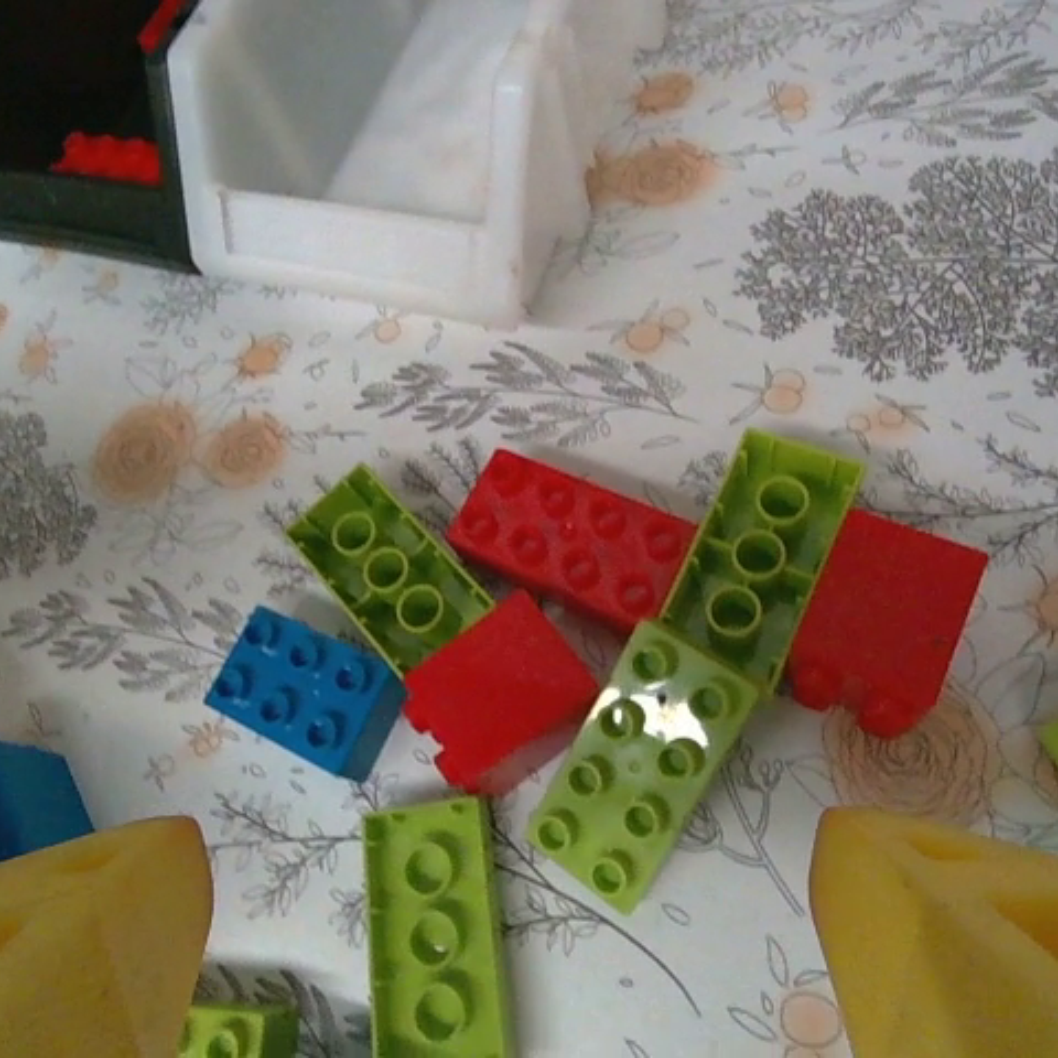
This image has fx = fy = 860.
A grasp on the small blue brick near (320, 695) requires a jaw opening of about 1.2 inches.
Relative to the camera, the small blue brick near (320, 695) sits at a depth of 9.1 inches.
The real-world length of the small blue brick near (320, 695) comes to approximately 1.9 inches.
